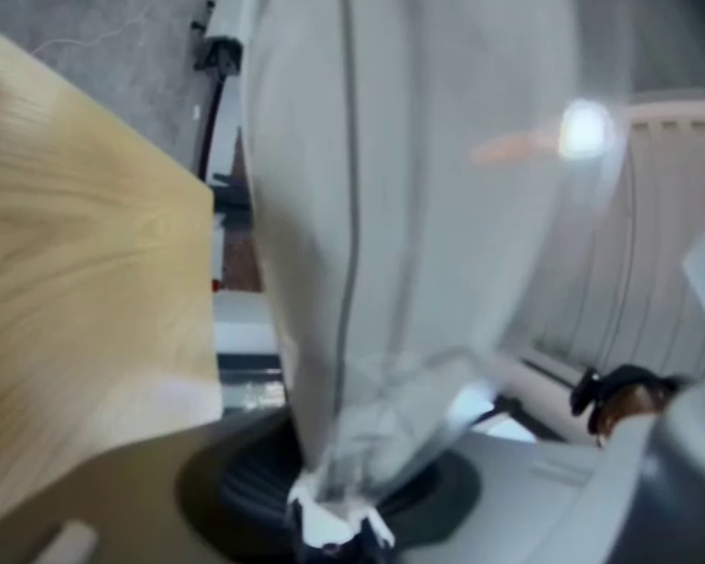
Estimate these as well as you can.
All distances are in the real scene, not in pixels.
Between the spot at pixel (203, 191) and the spot at pixel (249, 388), the distance is 1.494 m.
From the spot at pixel (174, 312) to the spot at pixel (240, 329) it is 1.268 m.
The distance between the lens and the spot at pixel (174, 312) is 0.241 m.
Measured from the camera, the farther of the spot at pixel (249, 388) and the spot at pixel (203, 191) is the spot at pixel (249, 388).
